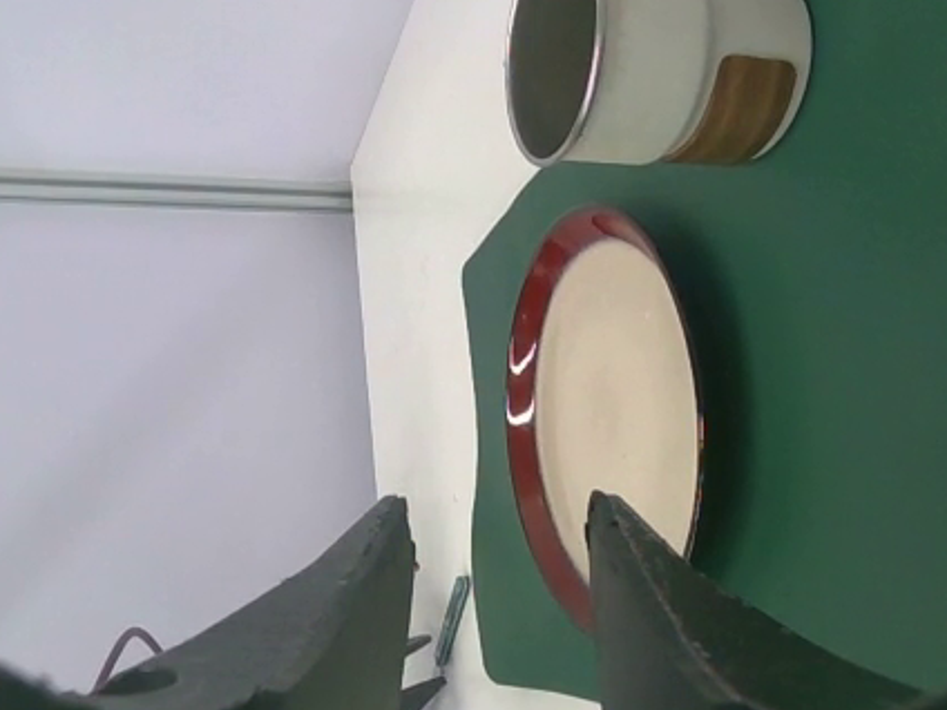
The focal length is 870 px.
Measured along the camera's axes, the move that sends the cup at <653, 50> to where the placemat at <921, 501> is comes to 77 millimetres right, 134 millimetres down and 8 millimetres back.
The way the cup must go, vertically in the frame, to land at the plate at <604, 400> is down.
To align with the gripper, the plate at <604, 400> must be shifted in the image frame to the left.
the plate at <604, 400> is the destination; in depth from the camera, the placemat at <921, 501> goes farther
